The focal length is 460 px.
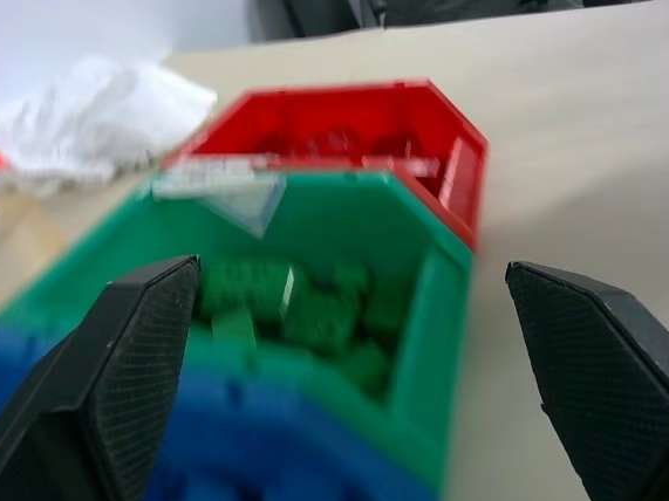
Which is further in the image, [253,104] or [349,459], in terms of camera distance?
[253,104]

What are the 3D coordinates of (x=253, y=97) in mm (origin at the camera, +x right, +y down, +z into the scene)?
(-62, -118, 352)

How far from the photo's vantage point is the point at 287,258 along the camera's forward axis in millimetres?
260

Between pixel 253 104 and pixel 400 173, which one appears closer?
pixel 400 173

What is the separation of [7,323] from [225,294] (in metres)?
0.105

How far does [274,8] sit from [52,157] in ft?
2.298

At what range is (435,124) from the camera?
1.038 ft

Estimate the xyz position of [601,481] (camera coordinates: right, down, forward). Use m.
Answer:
(0.041, 0.036, 0.071)

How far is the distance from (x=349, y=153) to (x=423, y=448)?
0.213m

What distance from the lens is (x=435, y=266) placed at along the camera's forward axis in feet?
0.723

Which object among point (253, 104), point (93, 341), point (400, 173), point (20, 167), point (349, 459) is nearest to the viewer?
point (93, 341)

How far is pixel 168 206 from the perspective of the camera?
24.8 cm

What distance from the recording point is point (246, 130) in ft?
1.131

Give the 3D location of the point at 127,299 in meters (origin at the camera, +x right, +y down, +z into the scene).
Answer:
(-0.032, 0.008, 0.071)

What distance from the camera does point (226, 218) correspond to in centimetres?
25.7

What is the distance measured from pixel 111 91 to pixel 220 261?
0.395 meters

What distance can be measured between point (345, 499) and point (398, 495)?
0.64 inches

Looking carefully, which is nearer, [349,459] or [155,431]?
[155,431]

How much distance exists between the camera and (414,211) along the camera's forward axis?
22.1cm

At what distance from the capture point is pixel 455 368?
0.193m

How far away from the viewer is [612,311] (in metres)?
0.072

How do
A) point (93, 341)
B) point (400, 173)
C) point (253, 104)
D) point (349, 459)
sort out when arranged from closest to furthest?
point (93, 341)
point (349, 459)
point (400, 173)
point (253, 104)
